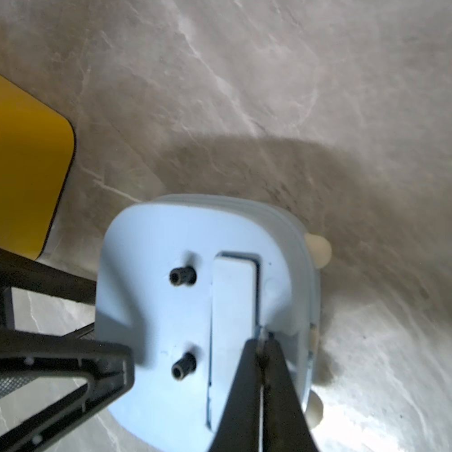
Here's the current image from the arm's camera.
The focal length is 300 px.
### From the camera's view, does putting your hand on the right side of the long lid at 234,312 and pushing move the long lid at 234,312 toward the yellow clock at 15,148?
Yes.

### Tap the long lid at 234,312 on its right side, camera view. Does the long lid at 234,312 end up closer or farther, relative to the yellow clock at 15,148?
Closer.

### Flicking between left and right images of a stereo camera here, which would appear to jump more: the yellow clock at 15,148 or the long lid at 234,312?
The long lid.

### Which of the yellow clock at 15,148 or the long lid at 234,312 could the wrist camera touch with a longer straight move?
The yellow clock.

